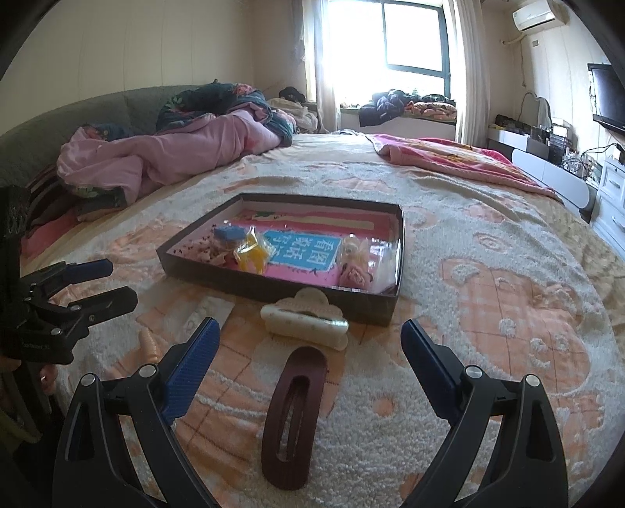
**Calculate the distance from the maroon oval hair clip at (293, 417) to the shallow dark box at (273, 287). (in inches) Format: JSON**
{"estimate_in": 5}

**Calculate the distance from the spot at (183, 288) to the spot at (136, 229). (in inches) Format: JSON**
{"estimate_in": 13}

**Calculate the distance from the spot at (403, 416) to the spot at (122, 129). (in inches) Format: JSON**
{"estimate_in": 56}

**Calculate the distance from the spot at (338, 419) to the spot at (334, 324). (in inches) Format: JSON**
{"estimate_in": 3}

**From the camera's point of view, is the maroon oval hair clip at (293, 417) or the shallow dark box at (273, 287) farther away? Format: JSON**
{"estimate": "shallow dark box"}

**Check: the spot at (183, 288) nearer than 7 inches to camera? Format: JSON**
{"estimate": false}

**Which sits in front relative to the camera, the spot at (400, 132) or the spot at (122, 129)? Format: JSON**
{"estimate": "spot at (122, 129)"}

